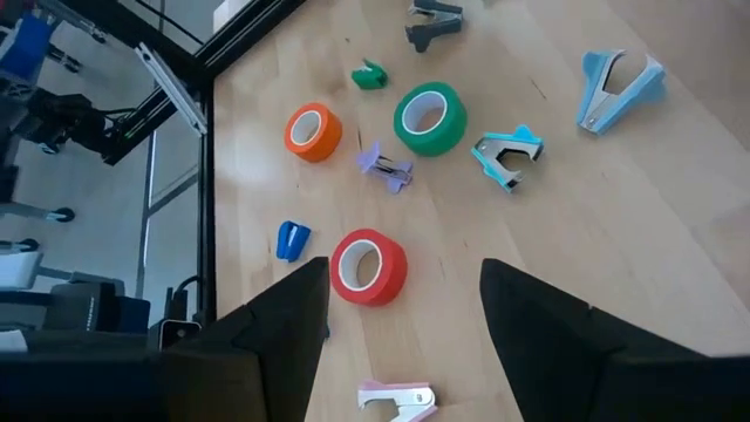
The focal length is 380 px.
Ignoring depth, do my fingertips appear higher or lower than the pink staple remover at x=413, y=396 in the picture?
higher
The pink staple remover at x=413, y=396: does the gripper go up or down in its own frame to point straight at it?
down
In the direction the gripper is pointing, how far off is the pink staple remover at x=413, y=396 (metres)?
0.107 m
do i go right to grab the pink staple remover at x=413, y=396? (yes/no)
yes
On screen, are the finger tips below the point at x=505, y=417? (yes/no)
no
